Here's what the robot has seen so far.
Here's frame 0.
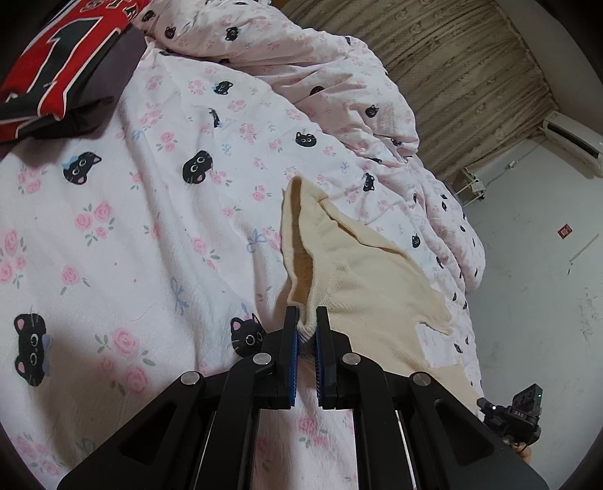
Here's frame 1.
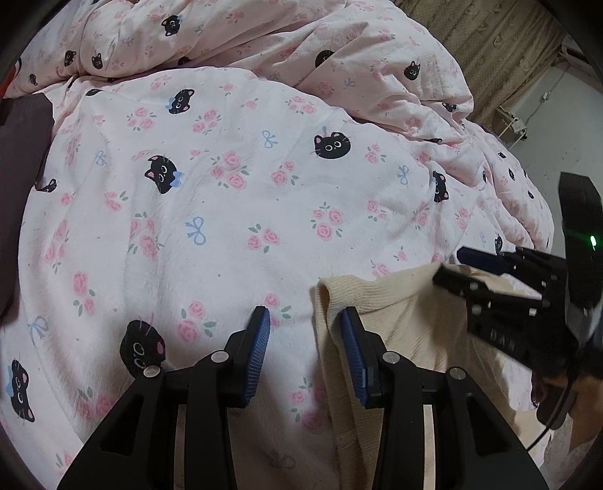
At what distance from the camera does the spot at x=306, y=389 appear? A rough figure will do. Its depth is about 102 mm.
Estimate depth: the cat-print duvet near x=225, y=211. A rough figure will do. I'd say 139 mm.
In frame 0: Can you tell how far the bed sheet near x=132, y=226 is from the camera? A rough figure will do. Estimated at 107 mm.
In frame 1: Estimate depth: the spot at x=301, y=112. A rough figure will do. Roughly 182 mm from the viewpoint.
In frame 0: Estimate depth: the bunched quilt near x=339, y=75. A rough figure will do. It's 322 mm away.
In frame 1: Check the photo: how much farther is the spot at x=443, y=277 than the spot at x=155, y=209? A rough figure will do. Looks like 53 mm.
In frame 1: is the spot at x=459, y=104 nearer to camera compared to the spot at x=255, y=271 No.
